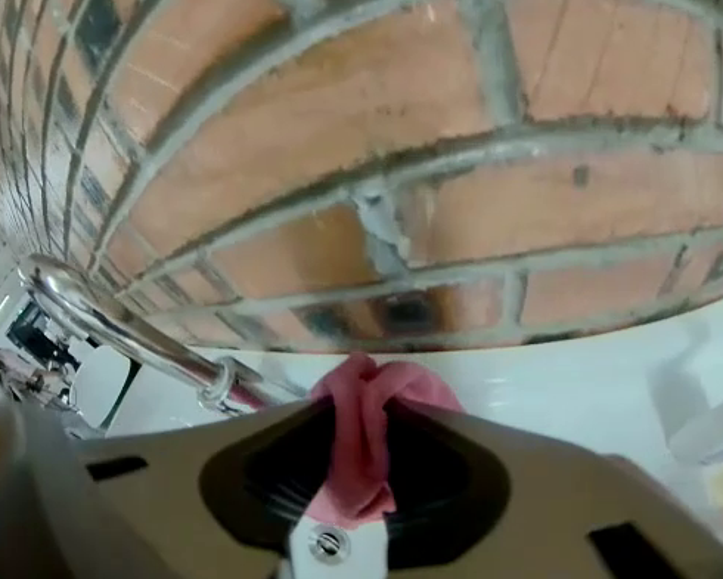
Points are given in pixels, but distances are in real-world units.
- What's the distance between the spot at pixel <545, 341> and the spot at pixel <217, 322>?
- 12.0 inches
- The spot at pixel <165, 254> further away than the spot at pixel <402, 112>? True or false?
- True
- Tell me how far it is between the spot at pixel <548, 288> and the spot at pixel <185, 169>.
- 8.2 inches
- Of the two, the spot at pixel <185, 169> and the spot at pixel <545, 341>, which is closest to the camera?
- The spot at pixel <185, 169>
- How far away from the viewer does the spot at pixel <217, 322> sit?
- 8.5 inches
